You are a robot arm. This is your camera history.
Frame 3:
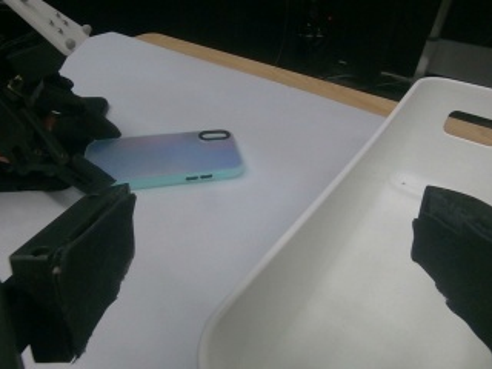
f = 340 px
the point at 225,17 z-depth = 144cm
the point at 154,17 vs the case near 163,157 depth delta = 117cm
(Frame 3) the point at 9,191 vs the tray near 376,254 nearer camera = the tray near 376,254
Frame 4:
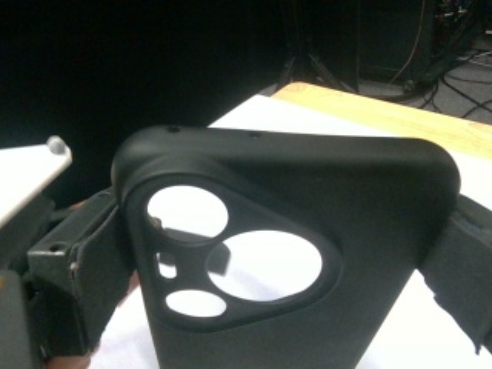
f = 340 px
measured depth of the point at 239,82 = 145cm
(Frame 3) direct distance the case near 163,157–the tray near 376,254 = 21cm
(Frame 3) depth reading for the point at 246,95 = 44cm
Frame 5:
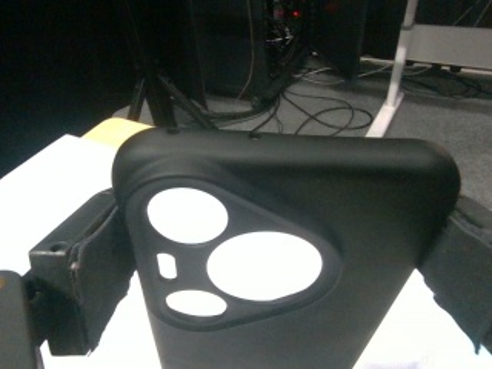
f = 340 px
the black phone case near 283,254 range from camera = 8cm
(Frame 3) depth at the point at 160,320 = 20cm
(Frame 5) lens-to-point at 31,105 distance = 112cm
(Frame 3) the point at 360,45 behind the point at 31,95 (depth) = 156cm
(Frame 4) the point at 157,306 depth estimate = 9cm
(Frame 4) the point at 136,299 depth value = 34cm
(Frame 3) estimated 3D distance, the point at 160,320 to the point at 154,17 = 158cm
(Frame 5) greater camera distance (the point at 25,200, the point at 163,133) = the point at 25,200
